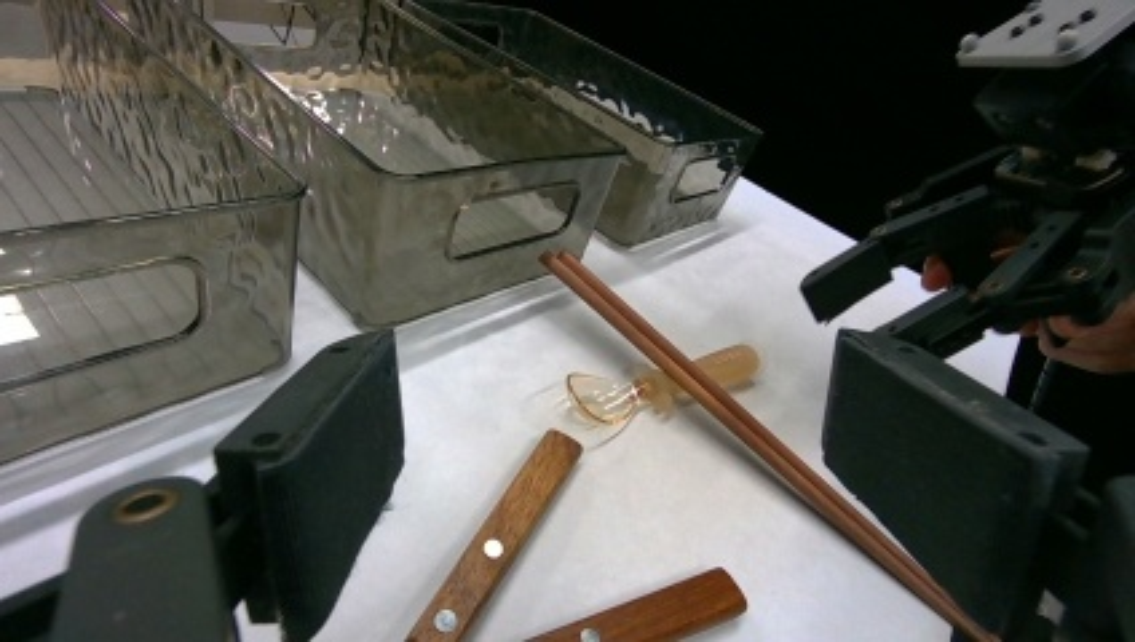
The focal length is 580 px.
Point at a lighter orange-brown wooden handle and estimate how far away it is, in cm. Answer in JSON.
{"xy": [469, 589], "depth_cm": 16.7}
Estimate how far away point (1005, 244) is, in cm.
25.9
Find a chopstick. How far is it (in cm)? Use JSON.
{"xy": [828, 504], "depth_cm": 24.5}
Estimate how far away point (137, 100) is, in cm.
25.3
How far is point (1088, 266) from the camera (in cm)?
19.6
